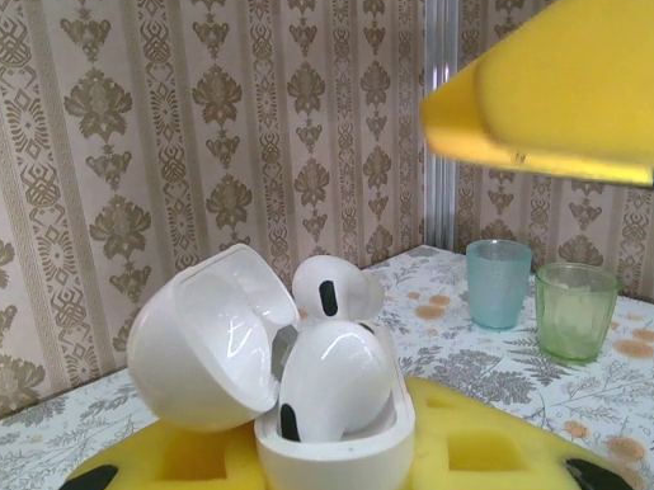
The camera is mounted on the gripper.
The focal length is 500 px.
| estimated depth of the white charging case @ <335, 460> | 5.6 cm |
| point <120, 139> z-depth | 53.7 cm |
| est. distance point <479, 457> to the white charging case @ <335, 460> | 2.5 cm |
| depth order point <382, 278> vs point <479, 457> - farther | Point <382, 278> |
| far object point <572, 147> vs point <601, 264> | Point <601, 264> |
| point <258, 390> depth (from camera) | 6.3 cm |
| camera depth of point <643, 118> | 6.1 cm |
| point <120, 139> ↔ point <258, 390> distance | 53.9 cm |
